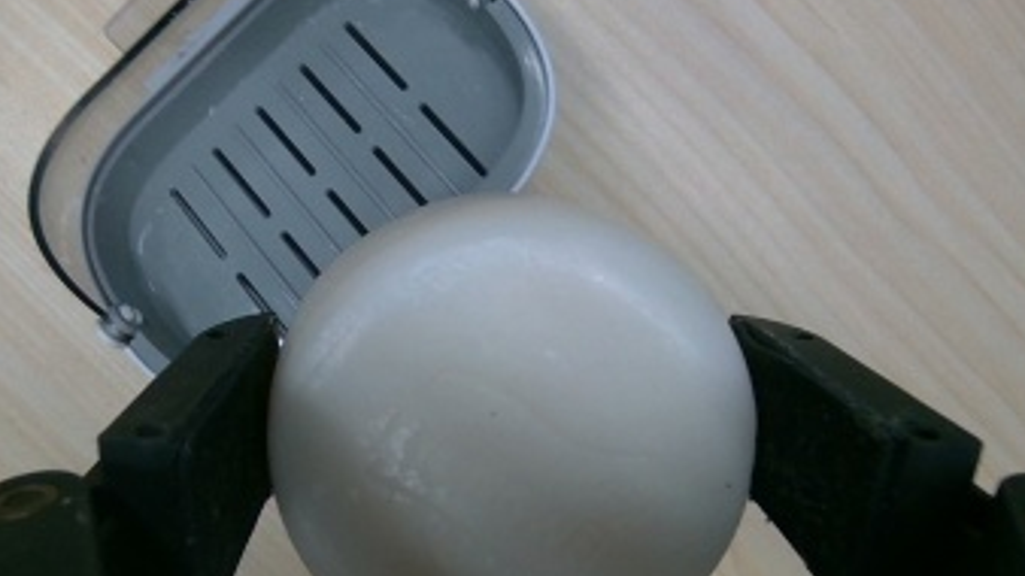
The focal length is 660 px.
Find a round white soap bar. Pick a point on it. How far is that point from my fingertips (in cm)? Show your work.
Where the fingertips would meet: pixel (496, 353), depth ≈ 11.2 cm
Round white soap bar: pixel (514, 398), depth ≈ 7.8 cm
Forward = object depth − fingertip depth = 7.8 − 11.2 = -3.4 cm
Right of the fingertips ≈ -0.1 cm
Down from the fingertips ≈ 0.3 cm
Straight-line distance = √(forward² + right² + down²) = √((-3.4)² + (-0.1)² + 0.3²) = 3.4 cm
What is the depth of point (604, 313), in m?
0.08
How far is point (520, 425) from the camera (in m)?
0.08
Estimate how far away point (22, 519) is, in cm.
6.1
